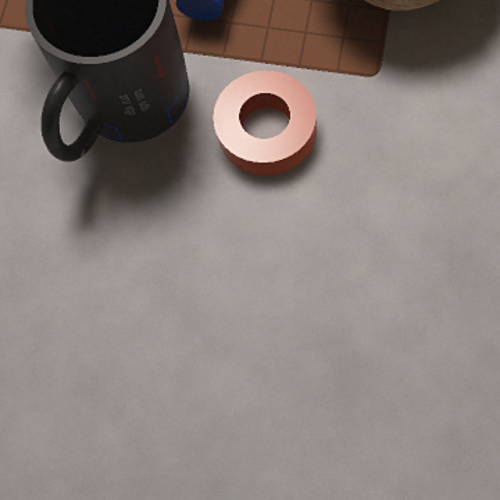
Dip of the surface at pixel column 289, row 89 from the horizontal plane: 0 deg
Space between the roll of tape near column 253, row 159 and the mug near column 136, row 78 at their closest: 0.022 meters
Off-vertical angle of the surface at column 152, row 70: 0 deg
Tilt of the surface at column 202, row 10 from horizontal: 90 deg
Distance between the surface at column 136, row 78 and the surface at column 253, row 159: 0.087 meters
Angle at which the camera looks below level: 70 deg
